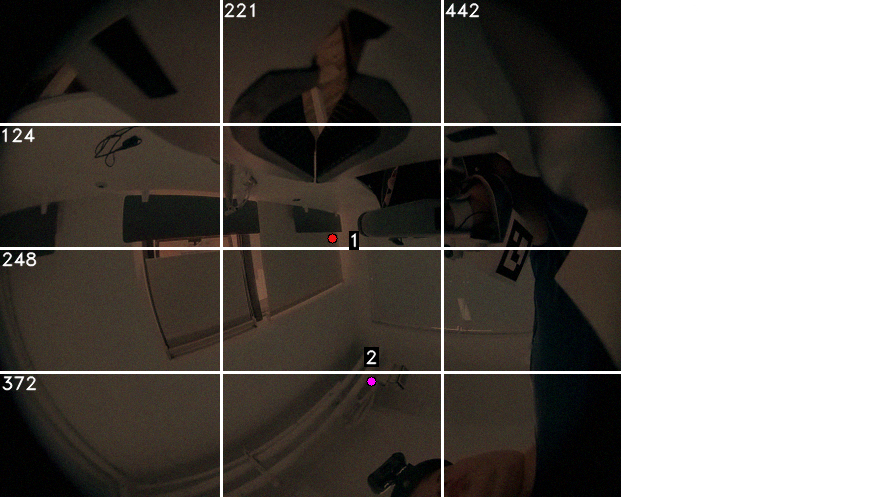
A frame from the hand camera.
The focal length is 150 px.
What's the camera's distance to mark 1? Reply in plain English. Mark 1 lies at roughly 1.96 metres from the camera.
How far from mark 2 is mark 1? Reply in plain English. A straight line from mark 1 to mark 2 would be 2.05 metres long.
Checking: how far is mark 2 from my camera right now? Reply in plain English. The camera is separated from mark 2 by 1.51 metres.
